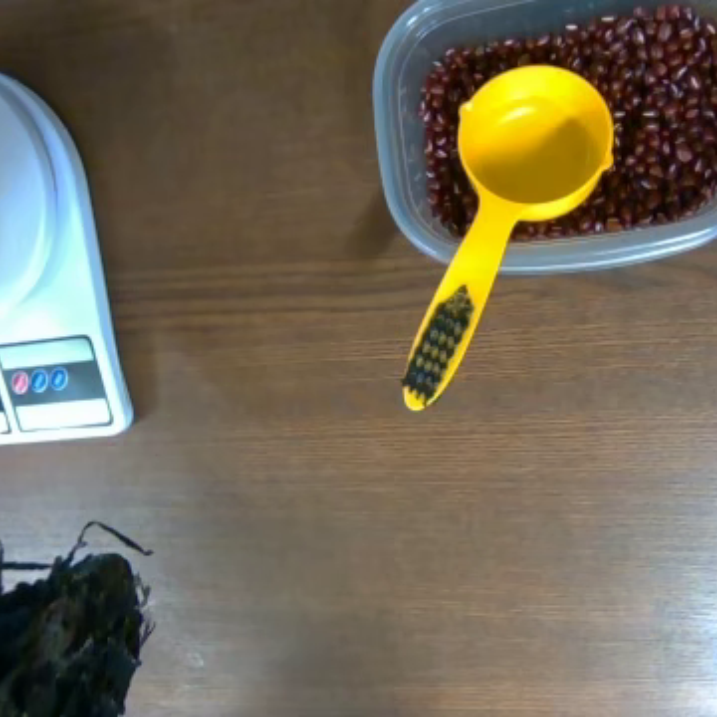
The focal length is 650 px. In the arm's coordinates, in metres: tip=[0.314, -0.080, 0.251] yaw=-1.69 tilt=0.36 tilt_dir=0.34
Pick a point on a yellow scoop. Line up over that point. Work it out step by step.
Yellow scoop: pixel (528, 140)
Where the gripper would land: (534, 373)
Error right in the image ≈ -0.002 m
Error up in the image ≈ 0.110 m
Image right, in the arm's axes = (cos(yaw), sin(yaw)) = (cos(-1.69), sin(-1.69)) = (-0.119, -0.993)
Image up, in the arm's axes = (-sin(yaw), cos(yaw)) = (0.993, -0.119)
Move = error right × image right + error up × image up = -0.002 × (-0.119, -0.993) + 0.110 × (0.993, -0.119) = (0.109, -0.011) m
Goal = tip + move = (0.314, -0.080) + (0.109, -0.011) = (0.423, -0.091) m
Distance to move = √(0.109² + (-0.011)²) = 0.110 m
Already lined up (within 0.02 m)? 0.110 ≥ 0.02, so no
